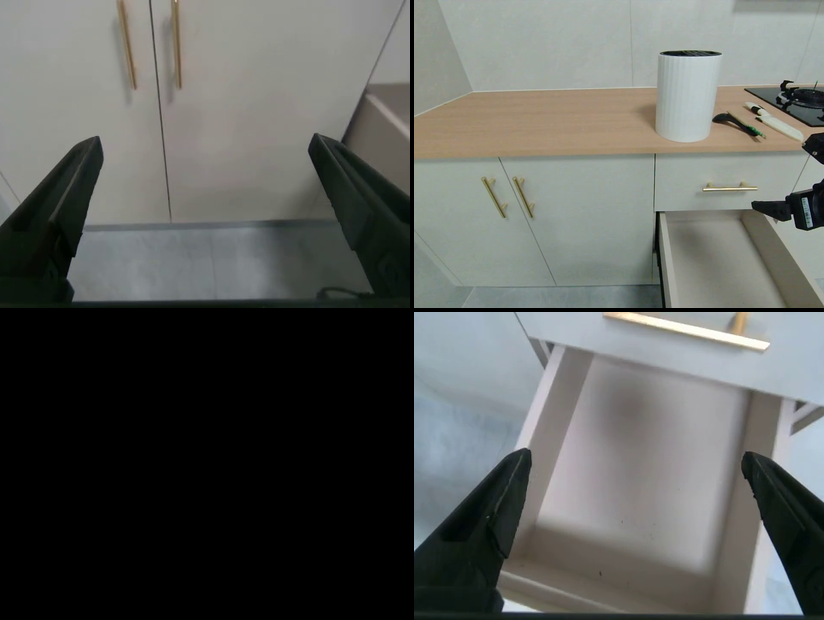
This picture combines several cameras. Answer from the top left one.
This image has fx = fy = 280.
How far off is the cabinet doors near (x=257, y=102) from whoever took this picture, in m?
0.500 meters

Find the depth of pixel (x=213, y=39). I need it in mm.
417 millimeters

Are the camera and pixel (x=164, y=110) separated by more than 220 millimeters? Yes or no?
Yes

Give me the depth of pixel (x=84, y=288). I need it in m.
0.712 meters

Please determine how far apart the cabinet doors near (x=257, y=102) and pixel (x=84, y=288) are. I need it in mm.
641 millimeters

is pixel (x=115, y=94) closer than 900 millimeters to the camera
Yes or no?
Yes

